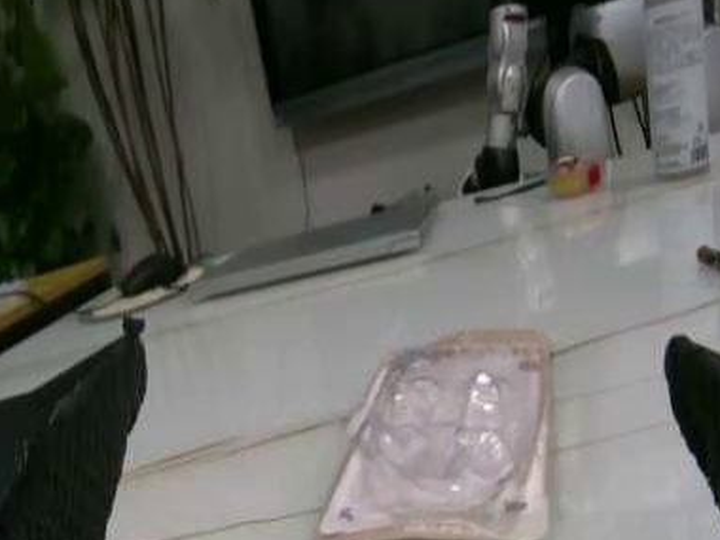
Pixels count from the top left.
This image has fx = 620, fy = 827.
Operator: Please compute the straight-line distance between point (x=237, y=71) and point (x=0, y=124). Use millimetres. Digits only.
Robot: 994
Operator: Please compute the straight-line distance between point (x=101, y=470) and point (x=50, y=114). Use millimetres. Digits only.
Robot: 3051
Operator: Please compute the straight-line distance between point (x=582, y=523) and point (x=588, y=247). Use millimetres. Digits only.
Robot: 355
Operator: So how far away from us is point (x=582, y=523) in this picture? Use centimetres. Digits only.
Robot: 25.0
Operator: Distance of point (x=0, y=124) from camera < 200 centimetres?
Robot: No
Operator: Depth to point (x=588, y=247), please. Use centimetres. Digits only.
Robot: 57.2
